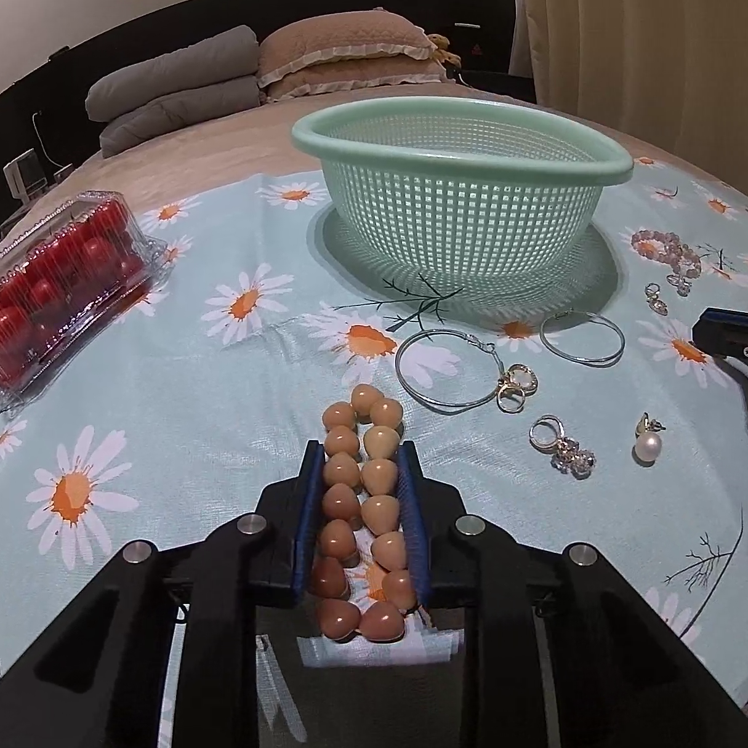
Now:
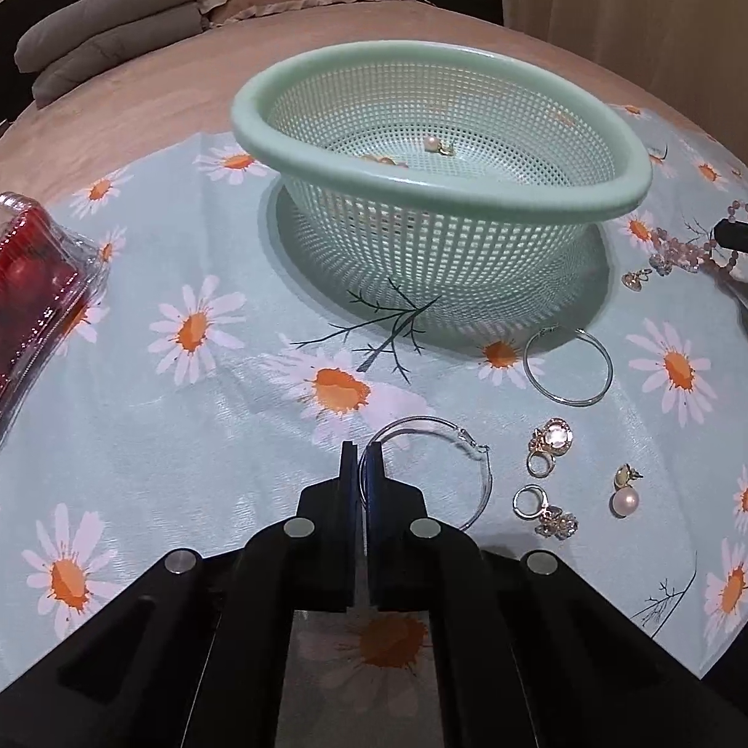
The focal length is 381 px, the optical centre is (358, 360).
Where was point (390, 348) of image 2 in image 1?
[416, 319]
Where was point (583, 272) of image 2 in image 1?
[593, 276]
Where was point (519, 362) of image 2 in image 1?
[536, 335]
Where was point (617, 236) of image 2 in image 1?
[626, 252]
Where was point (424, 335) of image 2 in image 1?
[447, 313]
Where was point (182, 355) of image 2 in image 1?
[232, 322]
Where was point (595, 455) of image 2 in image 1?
[612, 405]
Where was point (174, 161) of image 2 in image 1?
[237, 193]
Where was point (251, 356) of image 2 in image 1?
[294, 316]
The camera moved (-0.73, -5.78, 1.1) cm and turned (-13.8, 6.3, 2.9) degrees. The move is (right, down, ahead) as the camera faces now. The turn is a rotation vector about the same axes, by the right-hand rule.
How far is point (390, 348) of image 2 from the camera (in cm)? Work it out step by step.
Same point in image 1: (416, 319)
Lens distortion: small
Without the rotation = (416, 319) rotated by (13.8, -6.3, -2.9) degrees = (371, 221)
Parallax in y = 221 − 348 = -127 px
Pixels from centre = 221 − 360 = -139 px
Depth = (focal length × move down − pixels from centre × move ahead) ÷ parallax = (381 × (-5.78) − (-139) × 1.1) ÷ (-127) = (-2202.18 − (-152.9)) ÷ (-127) = -2049.28 ÷ (-127) = 16.1 cm
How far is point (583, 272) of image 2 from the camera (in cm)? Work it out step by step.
Same point in image 1: (593, 276)
Lens distortion: too large to triangulate
Estimated depth ≈ 18.7 cm
